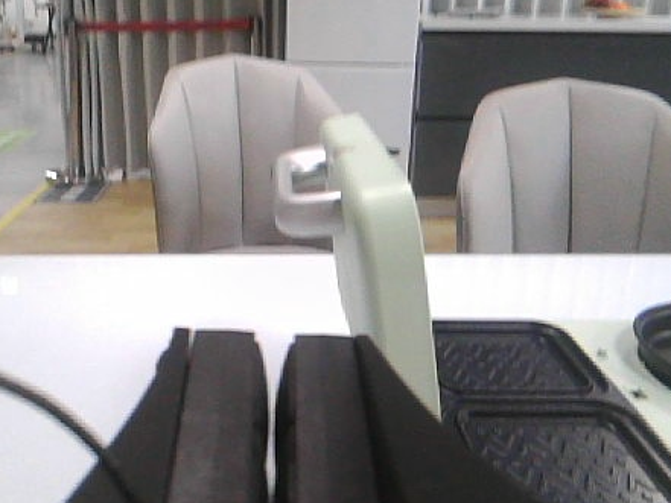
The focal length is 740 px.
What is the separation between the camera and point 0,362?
0.67m

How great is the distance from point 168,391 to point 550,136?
4.693 feet

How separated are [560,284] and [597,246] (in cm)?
61.2

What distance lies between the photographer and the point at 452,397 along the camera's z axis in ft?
1.75

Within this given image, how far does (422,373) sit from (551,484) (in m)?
0.14

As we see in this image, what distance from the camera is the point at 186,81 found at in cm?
169.1

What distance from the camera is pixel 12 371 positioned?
0.65 meters

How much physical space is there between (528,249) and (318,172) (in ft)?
3.40

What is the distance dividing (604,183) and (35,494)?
3.952 ft

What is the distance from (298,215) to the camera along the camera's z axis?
39.2 cm

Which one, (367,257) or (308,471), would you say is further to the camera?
(367,257)

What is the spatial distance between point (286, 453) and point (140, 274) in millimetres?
810

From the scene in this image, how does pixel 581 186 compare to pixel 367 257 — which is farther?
pixel 581 186

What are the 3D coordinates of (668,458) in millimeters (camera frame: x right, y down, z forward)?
(201, 124, 481)

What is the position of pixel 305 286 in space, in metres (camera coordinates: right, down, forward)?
(-0.035, 0.040, 0.856)

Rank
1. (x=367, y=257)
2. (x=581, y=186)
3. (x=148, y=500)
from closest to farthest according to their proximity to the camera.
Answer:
1. (x=148, y=500)
2. (x=367, y=257)
3. (x=581, y=186)

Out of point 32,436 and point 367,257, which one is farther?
point 32,436

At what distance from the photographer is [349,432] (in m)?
0.09

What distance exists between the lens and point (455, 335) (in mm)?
633

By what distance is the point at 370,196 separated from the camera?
0.35 meters

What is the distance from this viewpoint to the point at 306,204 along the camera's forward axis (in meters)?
0.39

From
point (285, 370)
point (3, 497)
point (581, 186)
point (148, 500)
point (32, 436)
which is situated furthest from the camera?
point (581, 186)

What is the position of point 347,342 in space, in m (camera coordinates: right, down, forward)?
(0.002, 0.014, 0.113)
